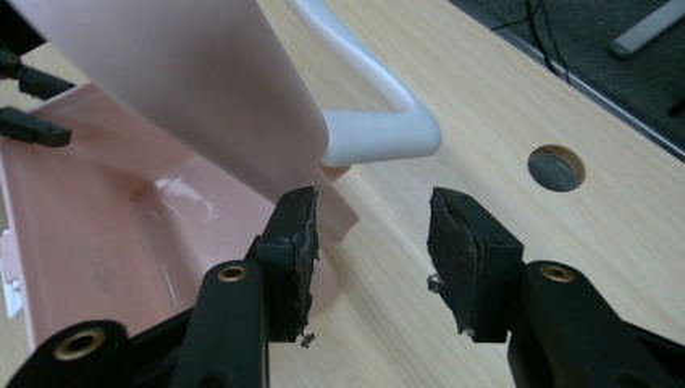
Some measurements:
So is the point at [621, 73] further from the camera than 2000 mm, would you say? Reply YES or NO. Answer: NO
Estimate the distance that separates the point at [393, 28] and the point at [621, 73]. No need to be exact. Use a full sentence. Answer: The vector from the point at [393, 28] to the point at [621, 73] has a length of 1072 mm.
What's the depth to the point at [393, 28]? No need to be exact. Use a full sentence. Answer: The camera is separated from the point at [393, 28] by 417 mm.
